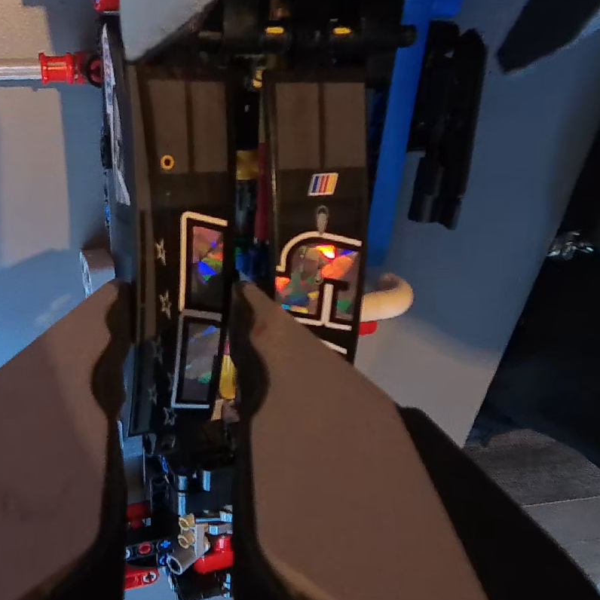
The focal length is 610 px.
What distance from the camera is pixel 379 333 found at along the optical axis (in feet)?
0.856

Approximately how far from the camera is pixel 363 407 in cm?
9.7

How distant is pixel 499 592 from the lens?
0.233ft

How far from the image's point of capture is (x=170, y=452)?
15.2 cm

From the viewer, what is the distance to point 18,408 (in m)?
0.086

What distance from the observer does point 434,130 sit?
16.7 centimetres

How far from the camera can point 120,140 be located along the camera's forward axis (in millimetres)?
129

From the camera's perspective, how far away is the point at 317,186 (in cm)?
14.2
